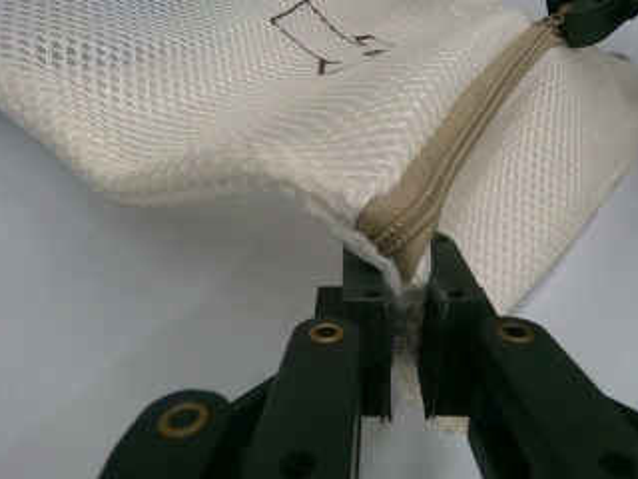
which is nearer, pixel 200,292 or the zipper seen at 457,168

The zipper seen at 457,168 is nearer the lens.

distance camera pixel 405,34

The camera is 24.6 centimeters from pixel 405,34.

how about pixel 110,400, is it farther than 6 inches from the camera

No

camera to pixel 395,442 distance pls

The camera is 12.3 centimeters from pixel 395,442.

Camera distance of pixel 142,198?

I'd estimate 11.6 centimeters.

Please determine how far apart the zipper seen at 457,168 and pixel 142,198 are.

I get 8.2 centimeters.

